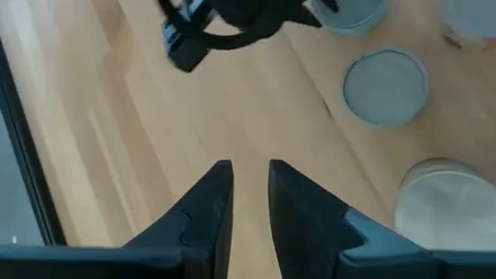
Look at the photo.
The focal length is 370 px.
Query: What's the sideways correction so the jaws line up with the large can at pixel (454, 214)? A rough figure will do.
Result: Right: 14 centimeters
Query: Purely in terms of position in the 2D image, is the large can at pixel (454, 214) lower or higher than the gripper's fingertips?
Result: Lower
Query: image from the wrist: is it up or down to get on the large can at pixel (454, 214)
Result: Down
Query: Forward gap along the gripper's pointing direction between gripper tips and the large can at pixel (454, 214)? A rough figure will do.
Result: 9 centimeters
